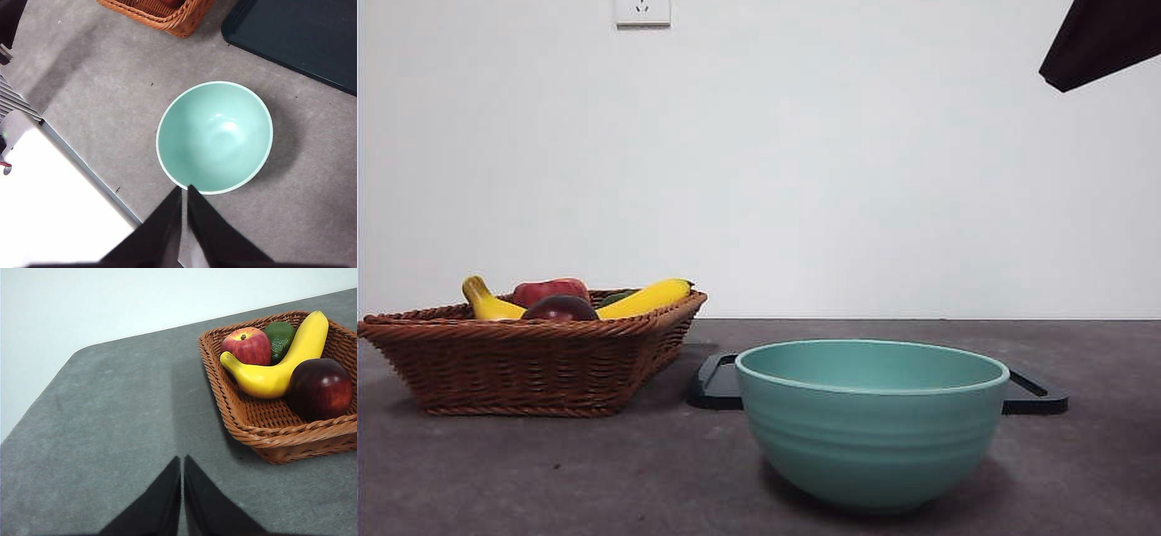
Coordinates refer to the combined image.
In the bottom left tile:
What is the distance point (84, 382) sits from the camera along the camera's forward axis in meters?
0.516

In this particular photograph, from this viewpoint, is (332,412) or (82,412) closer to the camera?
(332,412)

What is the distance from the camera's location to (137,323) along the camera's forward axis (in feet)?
2.272

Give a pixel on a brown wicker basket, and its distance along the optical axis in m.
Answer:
(262, 433), 0.208 m

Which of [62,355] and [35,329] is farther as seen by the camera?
[62,355]

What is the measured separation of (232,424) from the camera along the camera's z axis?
0.225 m

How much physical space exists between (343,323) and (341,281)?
25.9 cm

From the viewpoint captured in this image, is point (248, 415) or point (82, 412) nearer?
point (248, 415)

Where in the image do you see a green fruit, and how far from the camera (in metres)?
(279, 335), 0.371 metres

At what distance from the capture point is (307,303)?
661 mm

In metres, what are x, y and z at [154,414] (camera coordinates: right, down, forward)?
(-0.042, 0.017, 0.372)

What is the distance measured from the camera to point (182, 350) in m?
0.562

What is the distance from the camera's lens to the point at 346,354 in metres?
0.320

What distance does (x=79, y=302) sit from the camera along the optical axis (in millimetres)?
654

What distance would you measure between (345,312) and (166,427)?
48.8 centimetres

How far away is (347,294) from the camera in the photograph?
2.140 feet

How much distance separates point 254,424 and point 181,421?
0.324 feet

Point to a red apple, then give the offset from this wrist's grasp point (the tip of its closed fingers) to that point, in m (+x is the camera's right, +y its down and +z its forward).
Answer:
[248,345], offset (0.085, -0.103, 0.207)

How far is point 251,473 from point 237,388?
127 millimetres

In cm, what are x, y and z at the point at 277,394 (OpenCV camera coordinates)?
(11.5, -0.9, 30.6)

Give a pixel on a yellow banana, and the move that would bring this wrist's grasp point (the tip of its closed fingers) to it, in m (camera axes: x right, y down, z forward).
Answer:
(281, 362), offset (0.123, -0.080, 0.197)

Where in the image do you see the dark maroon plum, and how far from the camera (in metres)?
(320, 388), 0.251 metres
